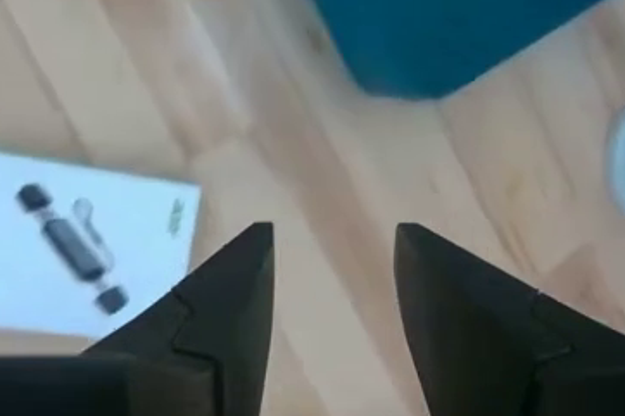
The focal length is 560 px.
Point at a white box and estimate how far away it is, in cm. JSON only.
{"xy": [68, 235], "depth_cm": 27.4}
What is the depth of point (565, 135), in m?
0.396
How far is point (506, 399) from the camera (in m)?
0.065
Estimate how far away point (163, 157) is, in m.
0.308
